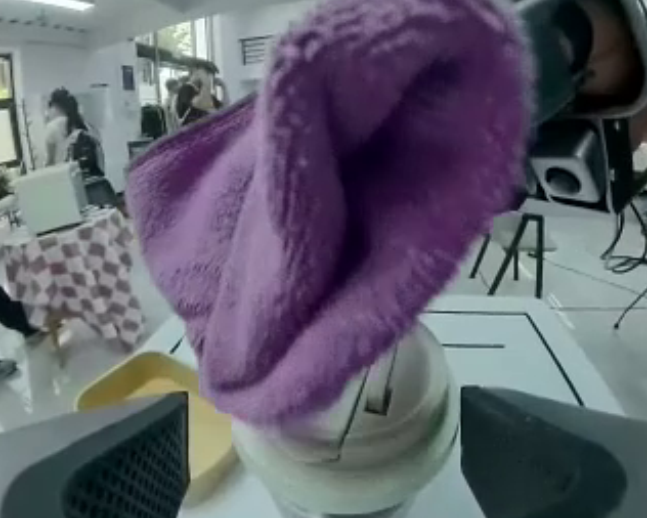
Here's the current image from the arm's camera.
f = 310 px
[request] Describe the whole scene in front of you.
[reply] A fuzzy purple cloth fills the middle of the view, above a pale rounded container on a white table with dark lines, and a yellow tray sits to the left. My gripper's two dark jaws reach in from the lower corners. Behind is a bright room with people, a table covered in a checked cloth, a stool and some equipment with cables.
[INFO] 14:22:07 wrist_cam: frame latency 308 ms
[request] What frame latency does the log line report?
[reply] 308 ms
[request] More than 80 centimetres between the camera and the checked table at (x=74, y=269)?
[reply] yes
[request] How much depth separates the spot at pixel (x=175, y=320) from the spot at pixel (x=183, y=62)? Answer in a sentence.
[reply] The gap is 468 centimetres.
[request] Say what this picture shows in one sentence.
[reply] A fuzzy purple cloth is in front of a pale, rounded container on a white table, with gripper jaws at the lower corners and a bright room with people behind.
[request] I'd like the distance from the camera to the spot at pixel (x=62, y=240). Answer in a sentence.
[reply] I'd say 120 centimetres.
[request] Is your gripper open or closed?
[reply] It's open, with a wide gap between the jaws.
